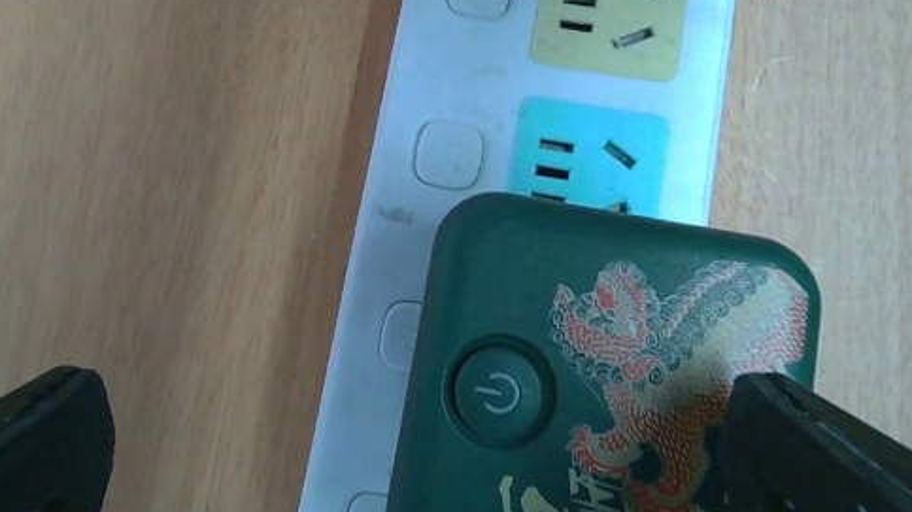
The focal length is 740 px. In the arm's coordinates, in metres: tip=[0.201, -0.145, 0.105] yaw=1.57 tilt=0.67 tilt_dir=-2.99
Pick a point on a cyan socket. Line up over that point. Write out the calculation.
Cyan socket: pixel (588, 155)
Spot straight below the gripper: (425, 400)
Gap right in the image ≈ 0.030 m
Gap up in the image ≈ 0.047 m
Image right, in the arm's axes = (cos(yaw), sin(yaw)) = (cos(1.57), sin(1.57)) = (0.001, 1.000)
Image up, in the arm's axes = (-sin(yaw), cos(yaw)) = (-1.000, 0.001)
Move = gap right · image right + gap up · image up = 0.030 · (0.001, 1.000) + 0.047 · (-1.000, 0.001) = (-0.047, 0.030) m
Target = tip + move = (0.201, -0.145) + (-0.047, 0.030) = (0.154, -0.115) m
Distance to move = √((-0.047)² + 0.030²) = 0.056 m
Lined up before the move (within 0.02 m)? 0.056 ≥ 0.02, so no
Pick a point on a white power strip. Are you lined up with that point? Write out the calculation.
White power strip: pixel (418, 42)
Spot straight below the gripper: (425, 400)
Gap right in the image ≈ -0.009 m
Gap up in the image ≈ 0.075 m
Image right, in the arm's axes = (cos(yaw), sin(yaw)) = (cos(1.57), sin(1.57)) = (0.001, 1.000)
Image up, in the arm's axes = (-sin(yaw), cos(yaw)) = (-1.000, 0.001)
Move = gap right · image right + gap up · image up = -0.009 · (0.001, 1.000) + 0.075 · (-1.000, 0.001) = (-0.075, -0.009) m
Target = tip + move = (0.201, -0.145) + (-0.075, -0.009) = (0.126, -0.154) m
Distance to move = √((-0.075)² + (-0.009)²) = 0.076 m
Lined up (within 0.02 m)? 0.076 ≥ 0.02, so no
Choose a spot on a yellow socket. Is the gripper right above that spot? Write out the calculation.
Yellow socket: pixel (610, 4)
Spot straight below the gripper: (425, 400)
Gap right in the image ≈ 0.037 m
Gap up in the image ≈ 0.083 m
Image right, in the arm's axes = (cos(yaw), sin(yaw)) = (cos(1.57), sin(1.57)) = (0.001, 1.000)
Image up, in the arm's axes = (-sin(yaw), cos(yaw)) = (-1.000, 0.001)
Move = gap right · image right + gap up · image up = 0.037 · (0.001, 1.000) + 0.083 · (-1.000, 0.001) = (-0.083, 0.037) m
Target = tip + move = (0.201, -0.145) + (-0.083, 0.037) = (0.118, -0.108) m
Distance to move = √((-0.083)² + 0.037²) = 0.091 m
Lined up (within 0.02 m)? 0.091 ≥ 0.02, so no
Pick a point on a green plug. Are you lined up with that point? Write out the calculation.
Green plug: pixel (607, 420)
Spot straight below the gripper: (425, 400)
Gap right in the image ≈ 0.025 m
Gap up in the image ≈ -0.002 m
Image right, in the arm's axes = (cos(yaw), sin(yaw)) = (cos(1.57), sin(1.57)) = (0.001, 1.000)
Image up, in the arm's axes = (-sin(yaw), cos(yaw)) = (-1.000, 0.001)
Move = gap right · image right + gap up · image up = 0.025 · (0.001, 1.000) + (-0.002) · (-1.000, 0.001) = (0.002, 0.025) m
Target = tip + move = (0.201, -0.145) + (0.002, 0.025) = (0.203, -0.120) m
Distance to move = √(0.002² + 0.025²) = 0.025 m
Lined up (within 0.02 m)? 0.025 ≥ 0.02, so no
